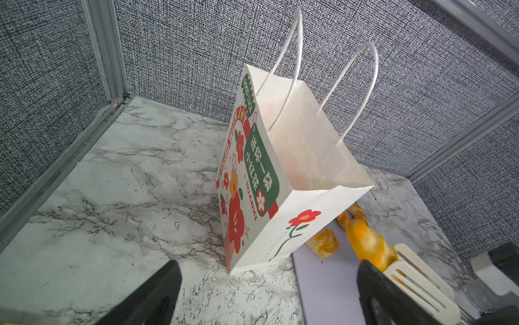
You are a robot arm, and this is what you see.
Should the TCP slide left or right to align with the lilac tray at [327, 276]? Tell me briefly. Right.
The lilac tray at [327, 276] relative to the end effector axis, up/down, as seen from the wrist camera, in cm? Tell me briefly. A correction of 28.8 centimeters down.
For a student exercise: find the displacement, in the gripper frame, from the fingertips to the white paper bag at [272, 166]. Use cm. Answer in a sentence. That's 0.8 centimeters right, 0.6 centimeters up and 9.9 centimeters forward.
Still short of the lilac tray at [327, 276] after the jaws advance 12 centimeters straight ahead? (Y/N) Y.
